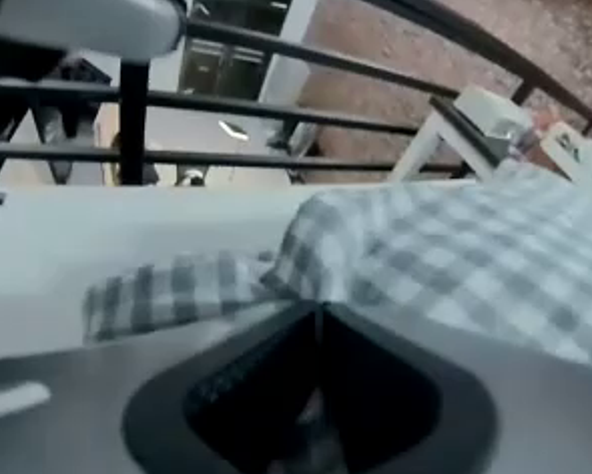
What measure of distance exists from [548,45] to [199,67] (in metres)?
6.12

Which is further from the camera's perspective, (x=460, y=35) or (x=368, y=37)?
(x=368, y=37)

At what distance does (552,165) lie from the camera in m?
0.55

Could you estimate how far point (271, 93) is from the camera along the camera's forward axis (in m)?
6.42

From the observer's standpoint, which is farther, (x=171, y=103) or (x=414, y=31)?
(x=414, y=31)

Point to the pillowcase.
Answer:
(554, 262)

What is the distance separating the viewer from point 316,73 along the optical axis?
5405 millimetres

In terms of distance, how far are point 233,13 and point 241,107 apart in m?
6.21

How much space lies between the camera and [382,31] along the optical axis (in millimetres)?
3677

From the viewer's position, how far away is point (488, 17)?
223.2 centimetres

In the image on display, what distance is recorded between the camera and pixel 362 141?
14.207ft

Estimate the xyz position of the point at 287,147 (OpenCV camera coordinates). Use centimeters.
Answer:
(-17.7, -179.7, 593.8)

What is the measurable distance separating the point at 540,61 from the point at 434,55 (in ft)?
4.49

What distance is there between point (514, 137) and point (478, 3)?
301.5cm

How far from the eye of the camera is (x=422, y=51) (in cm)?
313.4

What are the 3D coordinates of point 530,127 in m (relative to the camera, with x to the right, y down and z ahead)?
(0.671, -0.278, 0.677)

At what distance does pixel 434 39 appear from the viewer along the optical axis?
115.25 inches
